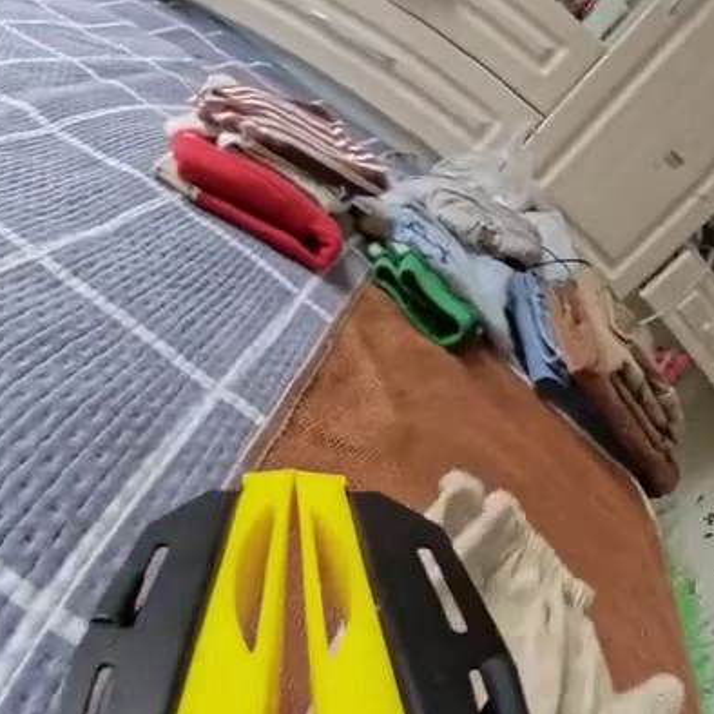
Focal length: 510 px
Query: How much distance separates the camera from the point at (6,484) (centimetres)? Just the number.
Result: 22.6
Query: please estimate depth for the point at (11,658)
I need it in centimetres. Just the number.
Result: 16.6
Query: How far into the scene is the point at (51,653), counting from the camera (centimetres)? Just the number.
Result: 18.0
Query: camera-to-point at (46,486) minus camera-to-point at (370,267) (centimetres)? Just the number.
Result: -53.5
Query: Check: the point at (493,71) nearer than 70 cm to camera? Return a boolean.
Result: false
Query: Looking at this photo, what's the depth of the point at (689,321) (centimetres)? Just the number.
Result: 152.9
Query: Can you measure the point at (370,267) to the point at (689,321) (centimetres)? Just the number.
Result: 131.3
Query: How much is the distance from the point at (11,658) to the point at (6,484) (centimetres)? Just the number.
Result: 9.6
